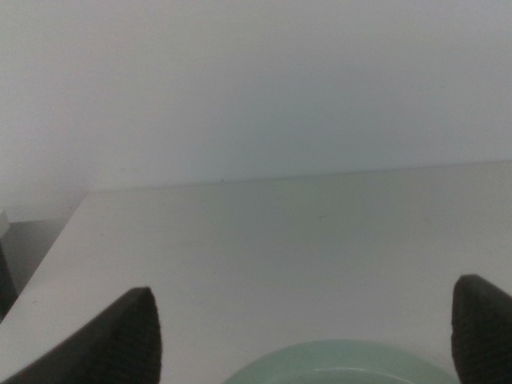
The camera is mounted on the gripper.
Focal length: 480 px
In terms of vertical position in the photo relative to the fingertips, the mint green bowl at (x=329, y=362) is further down.
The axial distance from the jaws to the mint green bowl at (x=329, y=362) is 18.2 centimeters.
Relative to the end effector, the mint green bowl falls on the right.
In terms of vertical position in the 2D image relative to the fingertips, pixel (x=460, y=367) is further down.
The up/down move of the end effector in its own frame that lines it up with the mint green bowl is 16.7 centimeters down.
